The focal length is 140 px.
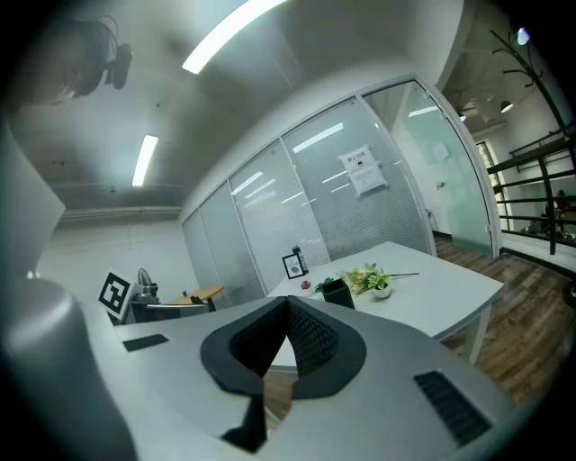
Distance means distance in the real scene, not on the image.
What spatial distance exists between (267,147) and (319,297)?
76.22 inches

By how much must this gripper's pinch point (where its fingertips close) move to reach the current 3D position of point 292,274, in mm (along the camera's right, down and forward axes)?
(49, 339, 1041)

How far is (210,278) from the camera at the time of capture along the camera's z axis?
2.681 meters

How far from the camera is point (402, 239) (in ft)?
3.748

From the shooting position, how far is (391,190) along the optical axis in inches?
45.57

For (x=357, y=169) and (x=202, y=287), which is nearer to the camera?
(x=357, y=169)

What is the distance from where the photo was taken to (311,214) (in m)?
1.559

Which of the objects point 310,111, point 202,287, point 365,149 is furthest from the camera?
point 202,287

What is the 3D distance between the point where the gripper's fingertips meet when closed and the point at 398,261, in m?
0.801

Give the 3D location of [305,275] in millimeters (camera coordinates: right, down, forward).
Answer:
(145, 390, 1092)

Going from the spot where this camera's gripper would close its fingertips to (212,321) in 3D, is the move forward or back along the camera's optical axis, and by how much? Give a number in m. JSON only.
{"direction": "back", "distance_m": 0.048}

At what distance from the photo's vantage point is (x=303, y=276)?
108.6 cm

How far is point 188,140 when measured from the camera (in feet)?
6.966

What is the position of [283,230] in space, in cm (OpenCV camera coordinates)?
(-5.5, 1.2, 174.7)

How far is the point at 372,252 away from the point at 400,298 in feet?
2.191

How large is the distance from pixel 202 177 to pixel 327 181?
8.295ft

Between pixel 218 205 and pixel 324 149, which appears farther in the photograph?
pixel 218 205

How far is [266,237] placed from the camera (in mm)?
1883

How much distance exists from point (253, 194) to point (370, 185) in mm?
1528

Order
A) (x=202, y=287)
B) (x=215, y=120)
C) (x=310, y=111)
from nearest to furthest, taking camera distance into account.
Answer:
1. (x=310, y=111)
2. (x=215, y=120)
3. (x=202, y=287)

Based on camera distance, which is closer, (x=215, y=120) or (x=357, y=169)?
(x=357, y=169)

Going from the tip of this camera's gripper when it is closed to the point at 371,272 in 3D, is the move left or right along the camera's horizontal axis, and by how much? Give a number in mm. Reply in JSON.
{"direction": "right", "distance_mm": 397}

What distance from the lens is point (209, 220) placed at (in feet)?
8.183

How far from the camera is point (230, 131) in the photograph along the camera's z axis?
203.1 cm

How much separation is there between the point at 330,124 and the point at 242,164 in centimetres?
138.2

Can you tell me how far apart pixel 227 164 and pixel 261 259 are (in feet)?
5.722

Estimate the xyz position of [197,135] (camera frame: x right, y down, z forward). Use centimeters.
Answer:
(-188.4, -195.0, 218.4)
